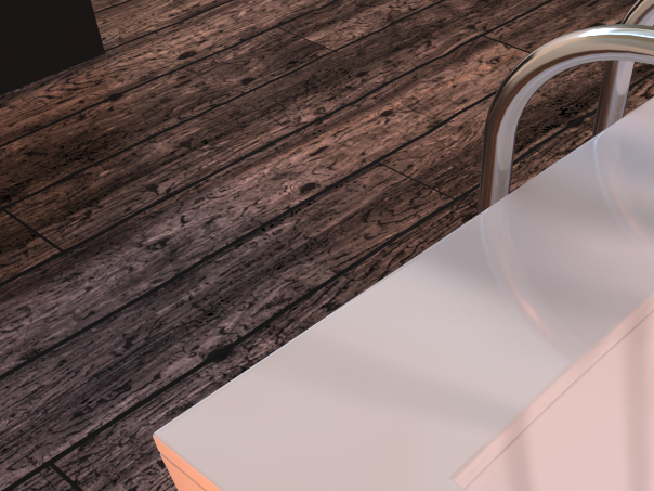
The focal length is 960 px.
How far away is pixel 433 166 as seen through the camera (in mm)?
1950

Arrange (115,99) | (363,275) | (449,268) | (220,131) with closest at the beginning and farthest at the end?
(449,268), (363,275), (220,131), (115,99)

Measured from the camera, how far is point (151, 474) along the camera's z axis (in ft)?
4.52

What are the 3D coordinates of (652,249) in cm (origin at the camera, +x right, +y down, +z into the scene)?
(22, 0, 64)

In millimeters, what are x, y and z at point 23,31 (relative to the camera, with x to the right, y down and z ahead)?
(-684, -481, 2242)

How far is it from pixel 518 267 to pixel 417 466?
0.59 ft

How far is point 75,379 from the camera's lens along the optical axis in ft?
5.02

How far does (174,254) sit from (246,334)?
0.26 m

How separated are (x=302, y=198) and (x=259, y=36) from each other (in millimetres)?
734

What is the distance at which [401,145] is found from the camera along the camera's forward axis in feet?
6.62

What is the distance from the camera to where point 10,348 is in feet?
5.24

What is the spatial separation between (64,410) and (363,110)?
38.8 inches

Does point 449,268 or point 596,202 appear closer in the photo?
point 449,268

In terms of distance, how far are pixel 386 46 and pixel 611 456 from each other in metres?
1.86

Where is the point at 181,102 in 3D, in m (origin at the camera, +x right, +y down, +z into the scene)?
(-0.33, -0.32, 2.21)

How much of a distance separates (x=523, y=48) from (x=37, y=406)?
4.77ft

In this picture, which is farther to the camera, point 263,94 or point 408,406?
point 263,94

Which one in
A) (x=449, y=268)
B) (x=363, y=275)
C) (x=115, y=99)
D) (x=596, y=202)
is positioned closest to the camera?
(x=449, y=268)

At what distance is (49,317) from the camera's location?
65.0 inches

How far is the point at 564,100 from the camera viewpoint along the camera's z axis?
2.14 meters

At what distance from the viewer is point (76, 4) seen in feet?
7.57

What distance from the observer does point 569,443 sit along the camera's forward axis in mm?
587

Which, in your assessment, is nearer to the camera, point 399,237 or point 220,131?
point 399,237
